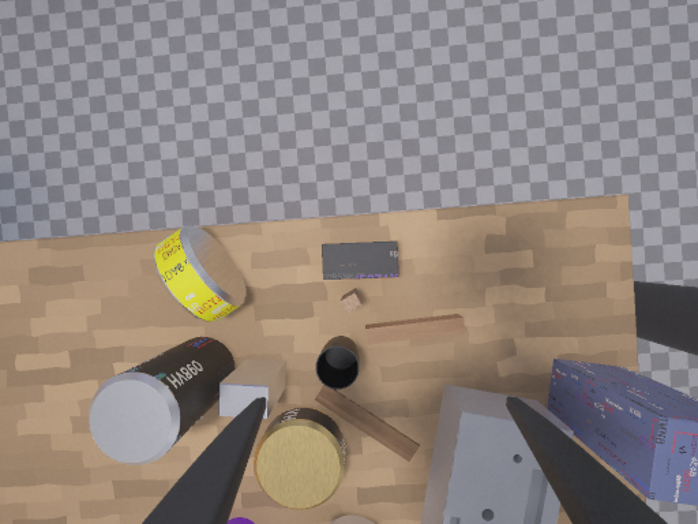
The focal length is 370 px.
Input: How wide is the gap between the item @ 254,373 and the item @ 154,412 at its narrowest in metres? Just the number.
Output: 0.010
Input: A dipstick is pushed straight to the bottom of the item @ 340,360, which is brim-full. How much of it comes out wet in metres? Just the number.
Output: 0.048
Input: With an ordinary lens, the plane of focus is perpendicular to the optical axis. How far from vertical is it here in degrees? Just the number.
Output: 87
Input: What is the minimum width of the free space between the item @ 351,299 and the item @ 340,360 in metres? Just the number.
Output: 0.029
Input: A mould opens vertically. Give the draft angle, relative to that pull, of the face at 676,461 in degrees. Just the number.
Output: 90
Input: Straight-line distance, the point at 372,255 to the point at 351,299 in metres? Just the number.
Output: 0.047
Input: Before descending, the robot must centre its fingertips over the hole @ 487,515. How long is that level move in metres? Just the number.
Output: 0.184
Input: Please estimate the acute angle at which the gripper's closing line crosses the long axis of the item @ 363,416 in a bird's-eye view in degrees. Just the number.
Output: 33
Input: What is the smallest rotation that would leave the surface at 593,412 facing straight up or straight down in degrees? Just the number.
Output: 90
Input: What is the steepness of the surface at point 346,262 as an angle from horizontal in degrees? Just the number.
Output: 0
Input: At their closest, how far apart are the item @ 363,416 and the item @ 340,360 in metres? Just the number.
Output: 0.018
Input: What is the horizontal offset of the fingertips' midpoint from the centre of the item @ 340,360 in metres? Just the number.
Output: 0.052
